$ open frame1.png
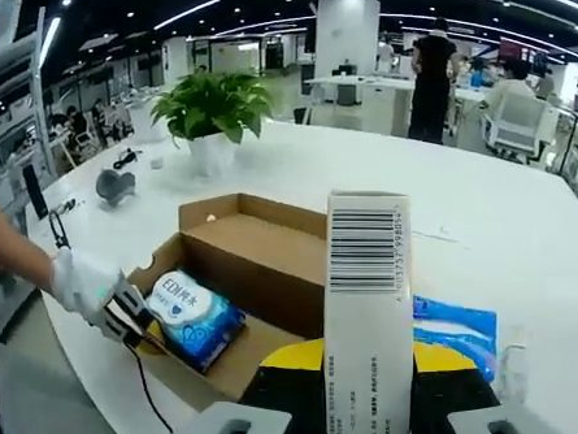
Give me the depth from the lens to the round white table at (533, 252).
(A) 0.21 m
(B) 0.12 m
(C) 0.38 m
C
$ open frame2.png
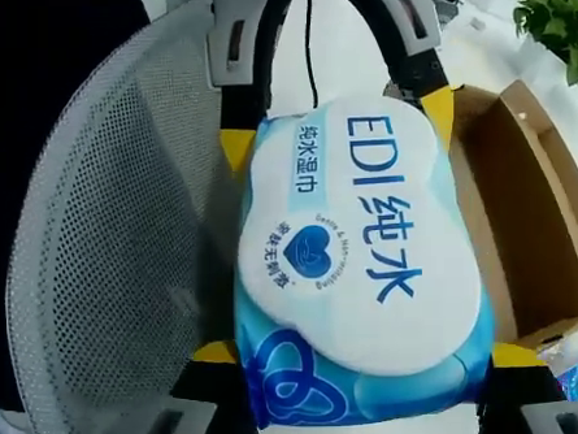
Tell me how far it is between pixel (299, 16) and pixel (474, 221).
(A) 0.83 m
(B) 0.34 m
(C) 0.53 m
C
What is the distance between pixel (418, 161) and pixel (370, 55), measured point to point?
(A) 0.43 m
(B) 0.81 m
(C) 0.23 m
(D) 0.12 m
A
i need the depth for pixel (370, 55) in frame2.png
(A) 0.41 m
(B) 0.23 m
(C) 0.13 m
A
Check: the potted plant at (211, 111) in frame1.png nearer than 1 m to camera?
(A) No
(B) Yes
B
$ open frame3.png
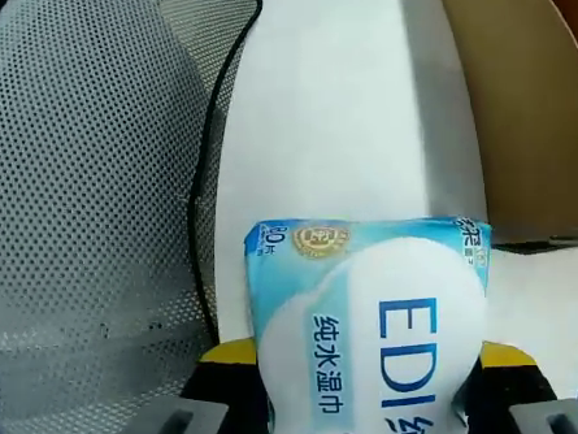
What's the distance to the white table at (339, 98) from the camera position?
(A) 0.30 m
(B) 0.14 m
B
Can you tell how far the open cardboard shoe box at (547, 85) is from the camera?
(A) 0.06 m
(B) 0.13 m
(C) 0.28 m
A
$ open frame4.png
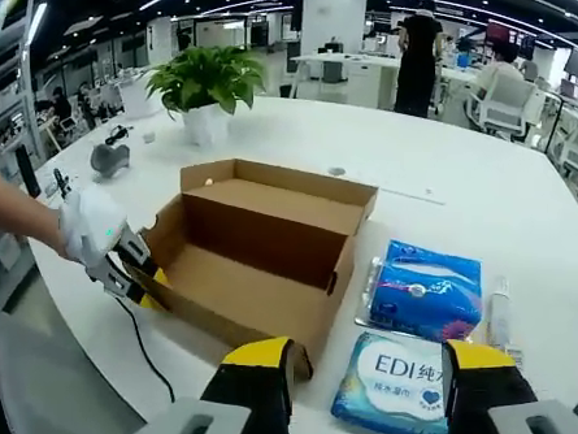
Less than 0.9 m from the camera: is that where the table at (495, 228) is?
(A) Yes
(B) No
A
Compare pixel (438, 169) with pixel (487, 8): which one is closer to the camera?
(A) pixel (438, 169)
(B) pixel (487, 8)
A
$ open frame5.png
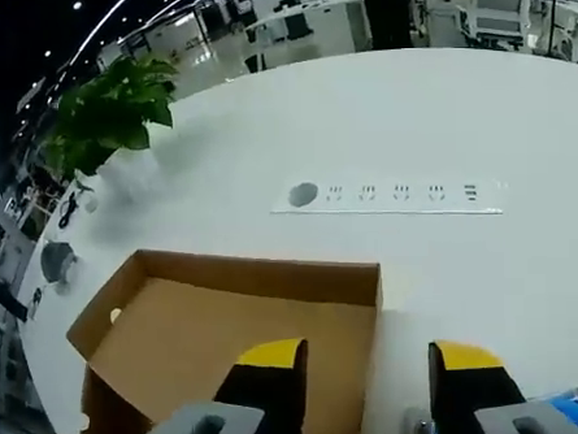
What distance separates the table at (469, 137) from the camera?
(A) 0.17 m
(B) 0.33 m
B
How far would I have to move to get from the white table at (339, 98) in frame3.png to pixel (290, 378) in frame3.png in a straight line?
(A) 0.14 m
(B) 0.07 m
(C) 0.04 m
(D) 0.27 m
A
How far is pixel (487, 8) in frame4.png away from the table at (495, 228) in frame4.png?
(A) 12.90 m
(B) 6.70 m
B
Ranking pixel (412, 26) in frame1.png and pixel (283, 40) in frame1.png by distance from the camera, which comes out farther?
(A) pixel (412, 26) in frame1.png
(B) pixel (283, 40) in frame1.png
B
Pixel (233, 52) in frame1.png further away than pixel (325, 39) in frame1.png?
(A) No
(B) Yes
B
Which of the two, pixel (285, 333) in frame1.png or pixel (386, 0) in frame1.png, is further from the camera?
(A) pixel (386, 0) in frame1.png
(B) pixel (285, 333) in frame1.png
A
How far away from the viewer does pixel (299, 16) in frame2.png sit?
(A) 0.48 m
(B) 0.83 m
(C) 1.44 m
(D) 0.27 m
A
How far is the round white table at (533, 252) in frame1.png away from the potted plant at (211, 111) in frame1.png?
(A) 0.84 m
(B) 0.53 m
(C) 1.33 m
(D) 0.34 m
A
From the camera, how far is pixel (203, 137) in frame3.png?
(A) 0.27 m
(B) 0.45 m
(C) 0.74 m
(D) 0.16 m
D
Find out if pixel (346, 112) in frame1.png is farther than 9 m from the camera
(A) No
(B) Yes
A
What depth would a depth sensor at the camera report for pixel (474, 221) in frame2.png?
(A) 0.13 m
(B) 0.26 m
B
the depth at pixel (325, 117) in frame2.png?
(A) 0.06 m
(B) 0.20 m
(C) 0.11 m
C
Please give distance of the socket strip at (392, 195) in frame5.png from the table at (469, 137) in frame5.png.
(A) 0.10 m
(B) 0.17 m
B
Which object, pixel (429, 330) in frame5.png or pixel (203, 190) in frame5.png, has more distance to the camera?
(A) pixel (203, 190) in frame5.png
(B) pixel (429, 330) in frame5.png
A
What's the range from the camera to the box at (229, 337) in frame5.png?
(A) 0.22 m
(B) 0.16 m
A
